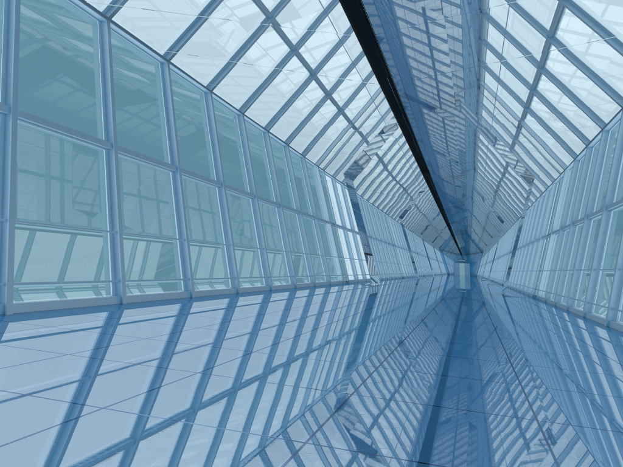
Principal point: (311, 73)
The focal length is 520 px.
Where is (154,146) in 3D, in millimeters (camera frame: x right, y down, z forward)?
(-12243, 5769, 40255)

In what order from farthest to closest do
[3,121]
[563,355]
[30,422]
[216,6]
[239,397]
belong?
[216,6] > [3,121] > [563,355] > [239,397] > [30,422]

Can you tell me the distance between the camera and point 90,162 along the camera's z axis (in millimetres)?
42483

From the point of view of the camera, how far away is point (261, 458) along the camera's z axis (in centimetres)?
197

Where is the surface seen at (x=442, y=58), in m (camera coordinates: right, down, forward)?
(1.97, -0.22, 7.78)

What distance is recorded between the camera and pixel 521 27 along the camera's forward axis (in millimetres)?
7116

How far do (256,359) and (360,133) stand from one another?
9.12 metres

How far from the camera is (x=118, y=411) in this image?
7.93 feet

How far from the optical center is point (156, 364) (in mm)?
3479

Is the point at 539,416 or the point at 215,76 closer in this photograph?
the point at 539,416

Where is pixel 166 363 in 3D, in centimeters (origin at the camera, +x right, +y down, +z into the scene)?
(-99, 199, 352)

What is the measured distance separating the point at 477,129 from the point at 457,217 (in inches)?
801

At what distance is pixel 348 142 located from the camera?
570 inches

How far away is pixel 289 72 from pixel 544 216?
564 inches

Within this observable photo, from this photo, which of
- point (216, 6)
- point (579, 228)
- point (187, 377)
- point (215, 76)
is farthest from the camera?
point (579, 228)

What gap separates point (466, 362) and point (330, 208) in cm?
3475

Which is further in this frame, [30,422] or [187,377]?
[187,377]

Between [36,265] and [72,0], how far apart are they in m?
40.4

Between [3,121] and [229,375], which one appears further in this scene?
[3,121]

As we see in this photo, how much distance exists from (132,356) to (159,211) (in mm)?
35268

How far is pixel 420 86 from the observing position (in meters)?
8.77

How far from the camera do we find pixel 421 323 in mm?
7200

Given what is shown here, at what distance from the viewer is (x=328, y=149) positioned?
54.7 feet
